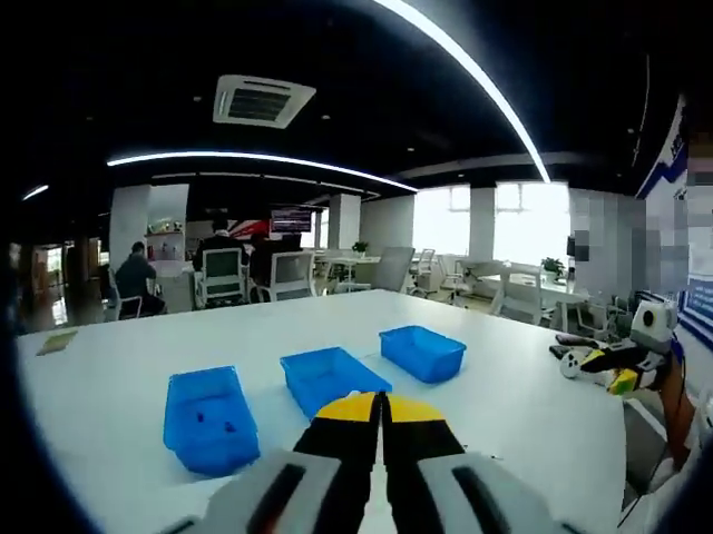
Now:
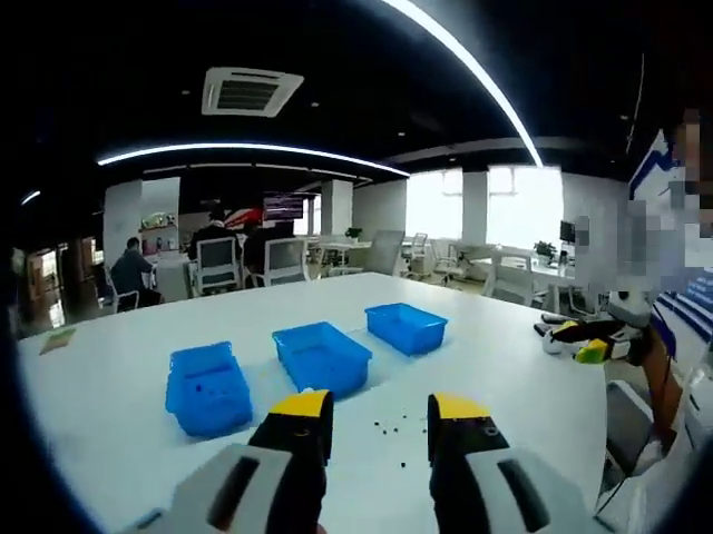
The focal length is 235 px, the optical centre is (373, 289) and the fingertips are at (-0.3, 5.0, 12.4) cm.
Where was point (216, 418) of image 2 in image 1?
[218, 454]
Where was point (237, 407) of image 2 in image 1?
[242, 442]
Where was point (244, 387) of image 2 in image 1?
[249, 420]
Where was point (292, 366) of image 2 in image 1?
[302, 396]
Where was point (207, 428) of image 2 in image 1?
[209, 464]
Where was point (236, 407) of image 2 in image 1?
[240, 442]
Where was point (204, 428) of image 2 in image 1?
[205, 464]
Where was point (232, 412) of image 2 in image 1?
[235, 447]
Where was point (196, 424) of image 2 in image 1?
[196, 458]
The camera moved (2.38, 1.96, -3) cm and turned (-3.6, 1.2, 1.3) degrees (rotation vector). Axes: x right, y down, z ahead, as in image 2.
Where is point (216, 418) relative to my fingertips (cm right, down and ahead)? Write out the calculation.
Match in image 1: (218, 454)
Lens distortion: too large to triangulate
Estimated depth: about 21.9 cm
Right of the camera: about -20.3 cm
Down from the camera: about 16.8 cm
From the fingertips = (right, down, depth) - fingertips = (-20.3, 16.8, 21.9) - (-0.3, 5.0, 12.4) = (-20.0, 11.8, 9.5) cm
Between the fingers? no
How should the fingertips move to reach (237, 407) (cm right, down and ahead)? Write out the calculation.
Match in image 1: (242, 442)
Lens distortion: too large to triangulate
Estimated depth: about 24.0 cm
Right of the camera: about -17.6 cm
Down from the camera: about 15.4 cm
From the fingertips = (right, down, depth) - fingertips = (-17.6, 15.4, 24.0) - (-0.3, 5.0, 12.4) = (-17.3, 10.4, 11.6) cm
Between the fingers? no
